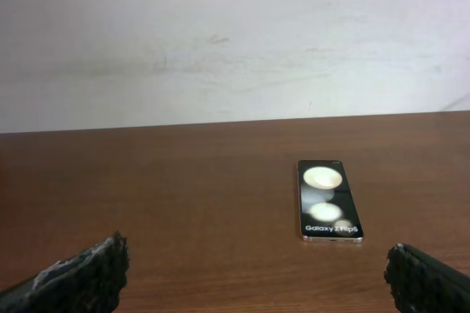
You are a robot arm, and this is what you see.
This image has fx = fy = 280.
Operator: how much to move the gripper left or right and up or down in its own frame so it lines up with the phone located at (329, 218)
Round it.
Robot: You'd move 8 cm right and 15 cm down.
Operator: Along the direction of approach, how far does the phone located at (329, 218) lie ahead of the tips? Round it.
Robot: 21 cm more.
